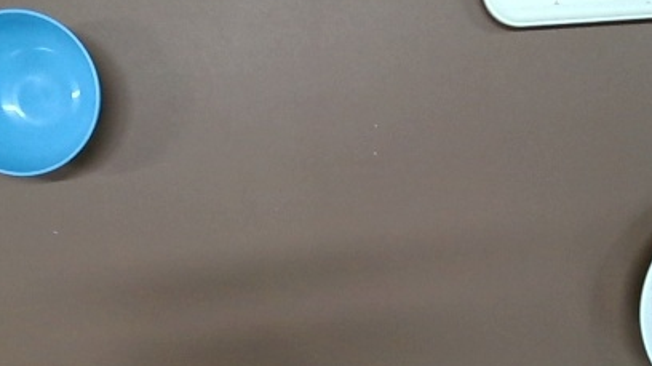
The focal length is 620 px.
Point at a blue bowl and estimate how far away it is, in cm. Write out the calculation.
Position in the image: (16, 82)
Endpoints: (19, 10), (19, 175)
Size in pixels = 175 - 10 = 165 px
Actual size ≈ 13.6 cm
Depth = focal length * actual size / size in pixels = 620 * 13.6 / 165 = 51.1 cm
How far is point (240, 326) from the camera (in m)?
0.587
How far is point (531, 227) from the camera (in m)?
0.568
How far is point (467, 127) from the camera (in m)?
0.555
